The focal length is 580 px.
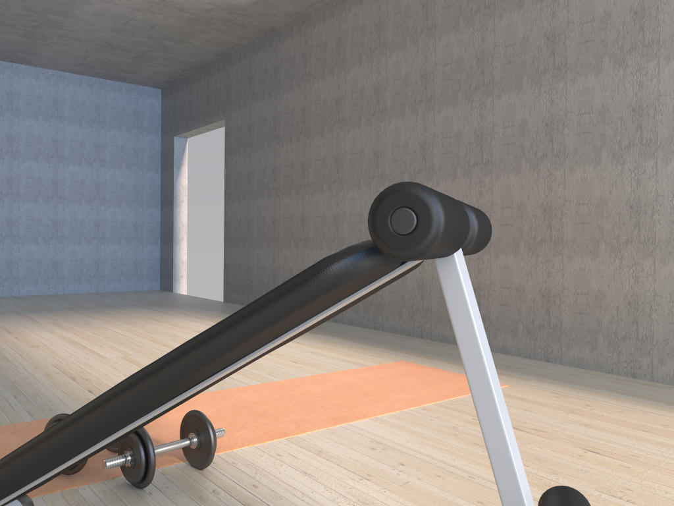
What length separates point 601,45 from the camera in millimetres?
3155

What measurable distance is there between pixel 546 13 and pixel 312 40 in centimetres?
239

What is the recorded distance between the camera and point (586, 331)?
3.22 metres

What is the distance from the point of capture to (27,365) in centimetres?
316

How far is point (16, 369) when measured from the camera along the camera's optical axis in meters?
3.05

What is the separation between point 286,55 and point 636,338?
401cm

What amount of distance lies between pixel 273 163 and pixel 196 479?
14.4ft

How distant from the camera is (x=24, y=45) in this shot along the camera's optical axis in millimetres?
6278

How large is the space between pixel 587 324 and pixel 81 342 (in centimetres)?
315

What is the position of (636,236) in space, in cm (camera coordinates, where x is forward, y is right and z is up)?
(301, 154, 9)

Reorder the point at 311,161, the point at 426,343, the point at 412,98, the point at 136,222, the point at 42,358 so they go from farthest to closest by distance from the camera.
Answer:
the point at 136,222, the point at 311,161, the point at 412,98, the point at 426,343, the point at 42,358

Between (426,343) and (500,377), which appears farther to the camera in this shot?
(426,343)

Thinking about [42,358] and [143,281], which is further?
[143,281]

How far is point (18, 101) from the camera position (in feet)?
22.9

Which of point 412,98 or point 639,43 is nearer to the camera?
point 639,43

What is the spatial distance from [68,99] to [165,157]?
53.2 inches

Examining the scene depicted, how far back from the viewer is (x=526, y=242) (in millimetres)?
3522

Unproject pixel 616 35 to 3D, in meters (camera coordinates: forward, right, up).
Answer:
(3.09, 1.48, 1.15)

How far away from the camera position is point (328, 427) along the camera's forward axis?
2.16 meters

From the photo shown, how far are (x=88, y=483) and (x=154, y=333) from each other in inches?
107

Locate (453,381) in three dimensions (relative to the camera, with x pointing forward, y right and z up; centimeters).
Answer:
(291, 58, -64)

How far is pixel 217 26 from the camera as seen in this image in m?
5.65

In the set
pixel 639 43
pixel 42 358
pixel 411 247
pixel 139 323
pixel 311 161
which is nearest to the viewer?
pixel 411 247
